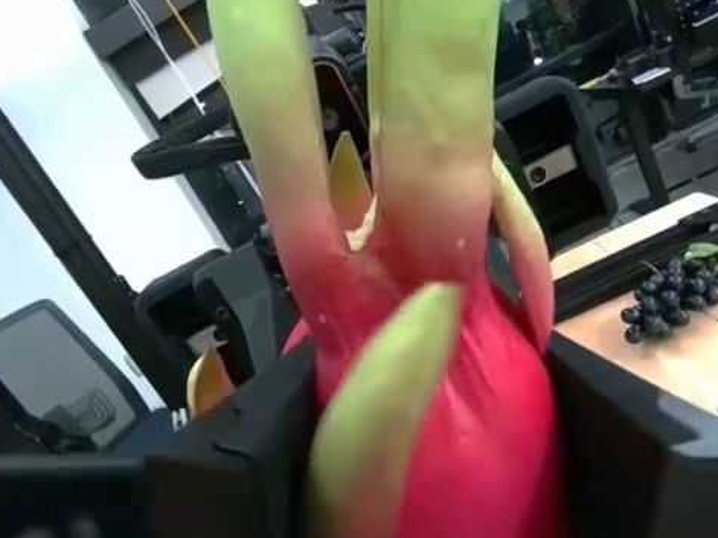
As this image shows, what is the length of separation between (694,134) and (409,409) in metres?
3.767

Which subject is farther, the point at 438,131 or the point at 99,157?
the point at 99,157

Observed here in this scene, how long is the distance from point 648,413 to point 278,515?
5.4 centimetres

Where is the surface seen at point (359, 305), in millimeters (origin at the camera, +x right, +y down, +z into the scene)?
(0, 6, 82)

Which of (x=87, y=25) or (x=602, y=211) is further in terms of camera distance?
(x=87, y=25)

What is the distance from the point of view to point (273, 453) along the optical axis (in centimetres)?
6.7

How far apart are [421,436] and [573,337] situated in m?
0.541

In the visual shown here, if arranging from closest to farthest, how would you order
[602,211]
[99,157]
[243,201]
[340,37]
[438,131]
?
[438,131], [602,211], [340,37], [99,157], [243,201]

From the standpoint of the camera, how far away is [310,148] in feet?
0.259

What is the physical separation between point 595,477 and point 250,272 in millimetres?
135

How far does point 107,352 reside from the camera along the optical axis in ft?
6.424

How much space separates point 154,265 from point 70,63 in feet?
4.549

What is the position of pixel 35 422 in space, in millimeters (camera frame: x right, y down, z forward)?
(-449, 214, 705)

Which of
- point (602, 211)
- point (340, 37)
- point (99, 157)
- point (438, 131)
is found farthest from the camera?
point (99, 157)

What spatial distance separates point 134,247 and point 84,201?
39.1 cm

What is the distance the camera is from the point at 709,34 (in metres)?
1.876

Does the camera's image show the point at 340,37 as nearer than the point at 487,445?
No

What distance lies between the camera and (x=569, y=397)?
8.0 centimetres

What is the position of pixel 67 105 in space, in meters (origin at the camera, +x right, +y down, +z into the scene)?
(-1.807, -1.015, 3.140)

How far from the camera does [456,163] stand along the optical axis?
2.94 inches

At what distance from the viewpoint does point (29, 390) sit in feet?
5.820

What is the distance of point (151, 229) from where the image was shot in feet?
10.933

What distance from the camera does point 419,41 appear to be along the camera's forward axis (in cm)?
7.1
